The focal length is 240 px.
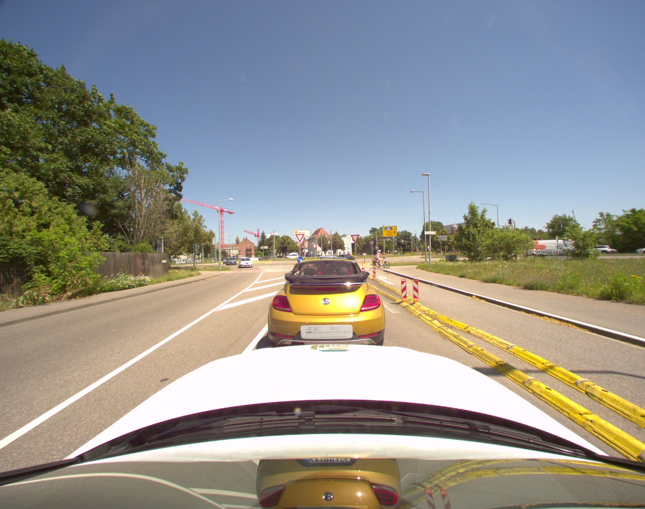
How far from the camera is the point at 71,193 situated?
597 inches

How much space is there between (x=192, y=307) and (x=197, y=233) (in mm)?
33599

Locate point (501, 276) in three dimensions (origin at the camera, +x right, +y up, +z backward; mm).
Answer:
(7536, -1018, -10453)

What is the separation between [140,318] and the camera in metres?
6.58

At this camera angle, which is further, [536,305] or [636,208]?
[636,208]

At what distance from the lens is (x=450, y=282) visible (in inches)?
441

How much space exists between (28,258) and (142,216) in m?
9.48

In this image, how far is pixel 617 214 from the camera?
44.5 metres

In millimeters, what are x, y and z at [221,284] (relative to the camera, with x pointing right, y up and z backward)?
(-6250, -1860, -14343)

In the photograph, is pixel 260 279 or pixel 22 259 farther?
pixel 260 279

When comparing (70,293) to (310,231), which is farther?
(310,231)

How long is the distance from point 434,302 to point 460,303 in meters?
0.71

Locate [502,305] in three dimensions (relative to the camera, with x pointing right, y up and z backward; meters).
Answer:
(5.00, -1.48, -6.90)

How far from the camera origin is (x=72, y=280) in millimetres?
10308

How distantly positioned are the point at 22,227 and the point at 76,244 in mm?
3018

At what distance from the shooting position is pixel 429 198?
68.0 feet

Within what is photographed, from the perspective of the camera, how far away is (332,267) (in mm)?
4785

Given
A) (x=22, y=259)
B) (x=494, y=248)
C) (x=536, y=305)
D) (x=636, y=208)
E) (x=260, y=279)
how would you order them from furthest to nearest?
(x=636, y=208) > (x=494, y=248) > (x=260, y=279) > (x=22, y=259) > (x=536, y=305)

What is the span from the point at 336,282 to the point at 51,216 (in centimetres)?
1526

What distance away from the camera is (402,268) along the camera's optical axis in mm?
23281

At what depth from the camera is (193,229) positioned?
1430 inches

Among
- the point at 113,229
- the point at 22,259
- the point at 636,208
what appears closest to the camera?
the point at 22,259

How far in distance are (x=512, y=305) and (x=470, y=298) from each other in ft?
5.18
